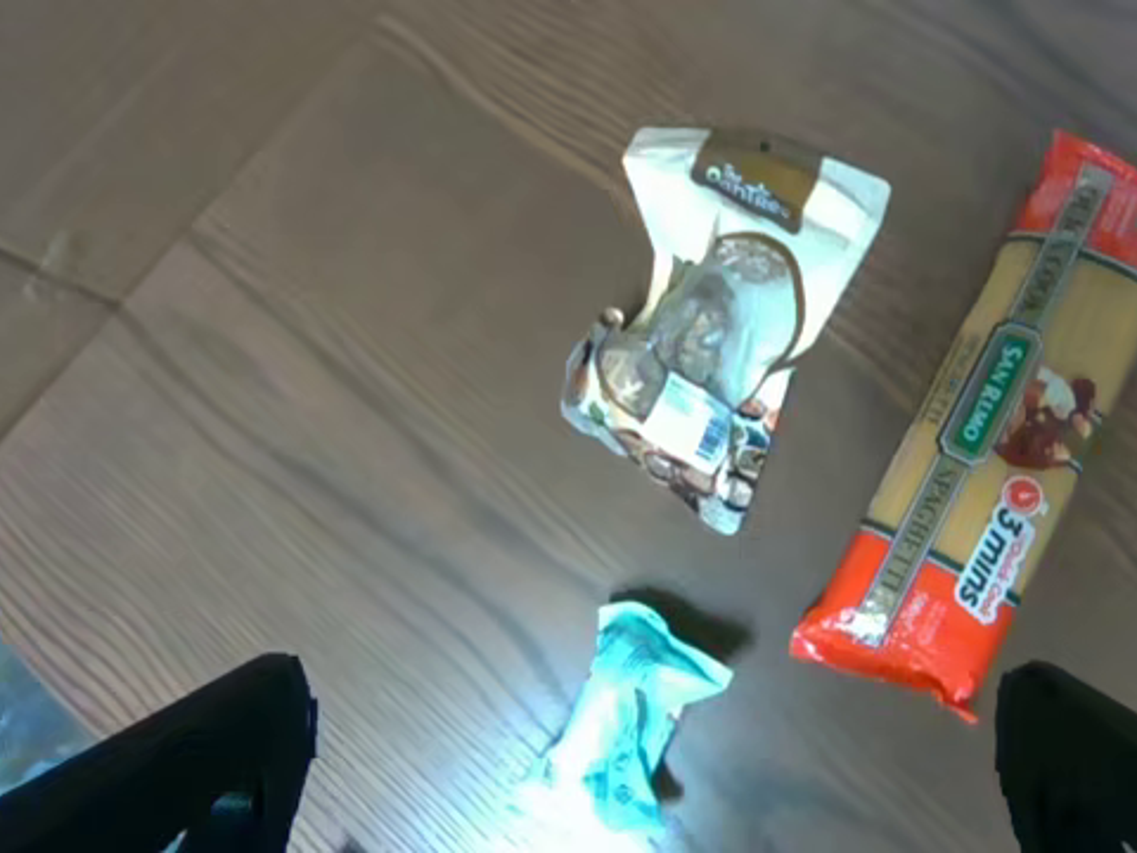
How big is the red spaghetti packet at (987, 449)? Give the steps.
True span ≈ 30.4 cm
Endpoints: (881, 678), (1121, 163)
Apparent span = sqrt((1121 - 881)^2 + (678 - 163)^2) = 568 px
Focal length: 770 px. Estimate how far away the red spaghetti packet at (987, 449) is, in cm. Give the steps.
Depth = focal length * true span / apparent span = 770 * 30.4 / 568 = 41.2 cm
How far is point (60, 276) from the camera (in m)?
0.47
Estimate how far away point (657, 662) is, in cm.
37.7
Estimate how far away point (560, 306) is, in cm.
47.0
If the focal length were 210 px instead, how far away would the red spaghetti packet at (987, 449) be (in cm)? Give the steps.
Depth = focal length * true span / apparent span = 210 * 30.4 / 568 = 11.2 cm
